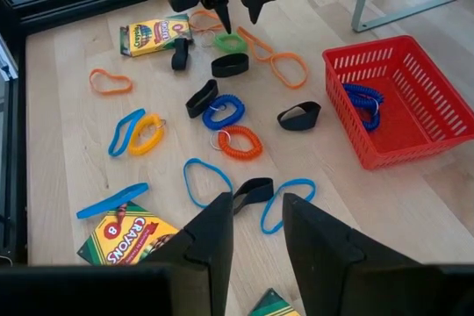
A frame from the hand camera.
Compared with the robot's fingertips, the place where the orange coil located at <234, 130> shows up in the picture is higher.
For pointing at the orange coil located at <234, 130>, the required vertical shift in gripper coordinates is down.
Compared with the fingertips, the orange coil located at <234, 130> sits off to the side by 0.011 m to the left.
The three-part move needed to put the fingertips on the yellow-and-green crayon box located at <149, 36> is 0.147 m to the left, 0.076 m up and 0.394 m forward.
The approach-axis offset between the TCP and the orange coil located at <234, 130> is 0.248 m.
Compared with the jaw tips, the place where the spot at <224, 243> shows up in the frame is lower.
